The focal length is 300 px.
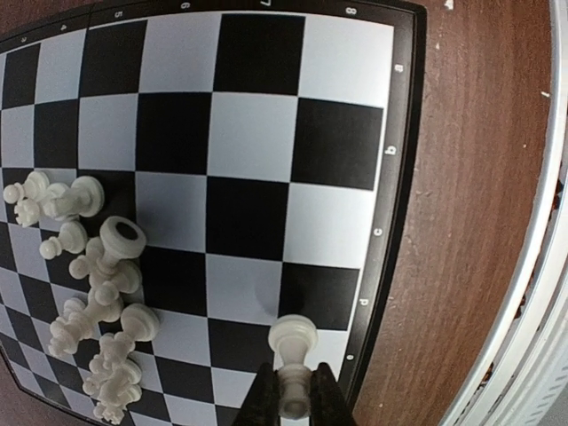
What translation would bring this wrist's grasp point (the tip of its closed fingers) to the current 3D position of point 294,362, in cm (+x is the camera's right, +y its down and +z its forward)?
(0.0, -0.5, 0.1)

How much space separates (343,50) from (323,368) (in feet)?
0.356

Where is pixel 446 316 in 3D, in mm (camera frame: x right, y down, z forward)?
(85, 52, 144)

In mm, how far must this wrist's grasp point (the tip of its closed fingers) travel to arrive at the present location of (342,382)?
58

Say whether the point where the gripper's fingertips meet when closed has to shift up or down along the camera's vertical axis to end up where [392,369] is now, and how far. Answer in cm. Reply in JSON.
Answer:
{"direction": "down", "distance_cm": 3.4}

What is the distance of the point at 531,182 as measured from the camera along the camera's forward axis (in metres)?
0.122

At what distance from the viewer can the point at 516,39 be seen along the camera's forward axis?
3.99 inches

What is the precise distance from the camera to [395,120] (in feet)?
0.334

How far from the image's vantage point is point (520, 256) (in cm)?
13.3

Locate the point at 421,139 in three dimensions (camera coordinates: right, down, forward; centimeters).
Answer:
(5.6, -3.6, 11.9)

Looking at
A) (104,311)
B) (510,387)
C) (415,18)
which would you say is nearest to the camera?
(415,18)

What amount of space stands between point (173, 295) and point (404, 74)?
132 mm

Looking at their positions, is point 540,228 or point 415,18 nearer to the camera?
point 415,18

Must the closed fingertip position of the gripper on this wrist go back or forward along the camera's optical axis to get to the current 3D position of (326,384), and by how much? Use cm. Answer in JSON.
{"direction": "back", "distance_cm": 1.8}

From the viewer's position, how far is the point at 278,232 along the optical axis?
0.376 ft

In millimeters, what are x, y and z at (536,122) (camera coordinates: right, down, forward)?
(126, -51, 113)

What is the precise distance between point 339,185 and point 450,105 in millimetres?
66

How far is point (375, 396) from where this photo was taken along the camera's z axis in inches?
6.36

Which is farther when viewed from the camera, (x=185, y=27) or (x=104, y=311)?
(x=104, y=311)

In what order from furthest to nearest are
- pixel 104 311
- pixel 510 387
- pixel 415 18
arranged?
pixel 510 387 → pixel 104 311 → pixel 415 18

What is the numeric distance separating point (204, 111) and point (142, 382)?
0.498 ft

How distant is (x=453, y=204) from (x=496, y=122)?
0.151 feet

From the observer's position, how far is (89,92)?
0.327 ft

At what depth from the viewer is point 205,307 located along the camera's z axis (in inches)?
4.93

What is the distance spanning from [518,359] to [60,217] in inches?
11.36

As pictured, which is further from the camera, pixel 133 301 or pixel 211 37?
pixel 133 301

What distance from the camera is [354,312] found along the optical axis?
0.124 metres
